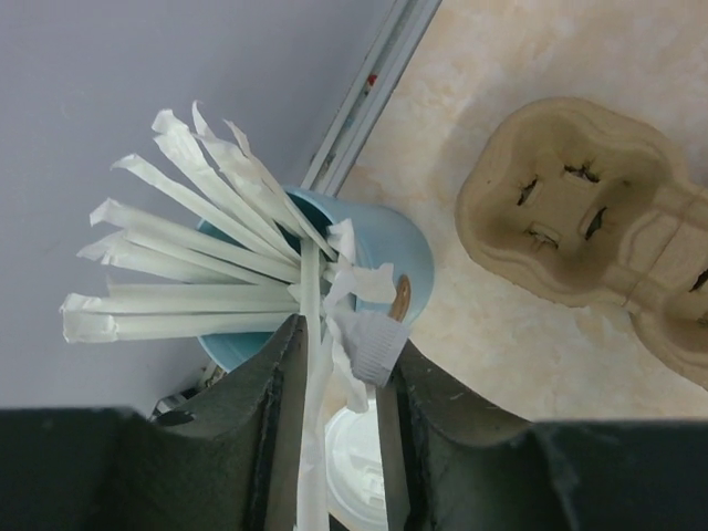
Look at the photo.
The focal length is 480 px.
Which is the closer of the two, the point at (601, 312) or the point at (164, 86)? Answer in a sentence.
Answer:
Pretty sure it's the point at (164, 86).
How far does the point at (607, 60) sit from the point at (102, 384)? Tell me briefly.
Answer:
Approximately 17.3 inches.
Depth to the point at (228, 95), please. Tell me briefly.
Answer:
Roughly 12.2 inches from the viewpoint.
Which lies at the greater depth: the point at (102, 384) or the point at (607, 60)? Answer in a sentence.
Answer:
That would be the point at (102, 384).
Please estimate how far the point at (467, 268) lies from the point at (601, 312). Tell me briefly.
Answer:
Roughly 3.7 inches in a straight line.
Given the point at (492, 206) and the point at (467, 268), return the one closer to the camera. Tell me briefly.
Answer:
The point at (492, 206).
